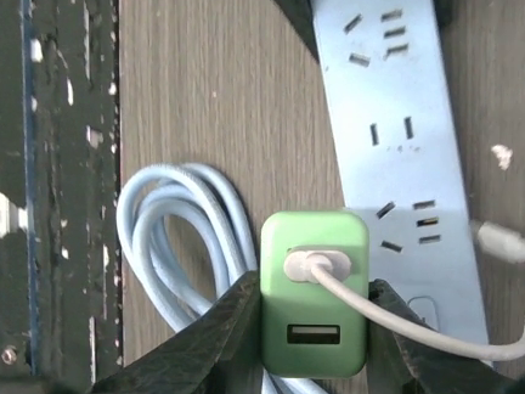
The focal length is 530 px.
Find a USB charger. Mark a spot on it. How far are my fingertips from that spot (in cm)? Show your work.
Where the fingertips would meet: pixel (316, 290), depth ≈ 14.9 cm
USB charger: pixel (312, 293), depth ≈ 12.2 cm
Ahead = object depth - fingertip depth = 12.2 - 14.9 = -2.7 cm
Right of the fingertips ≈ 0.0 cm
Down from the fingertips ≈ -0.3 cm
Total distance = sqrt(ahead^2 + right^2 + down^2) = sqrt((-2.7)^2 + 0.0^2 + (-0.3)^2) = 2.7 cm
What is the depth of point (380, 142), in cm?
19.2
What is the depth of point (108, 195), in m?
0.280
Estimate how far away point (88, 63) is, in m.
0.279
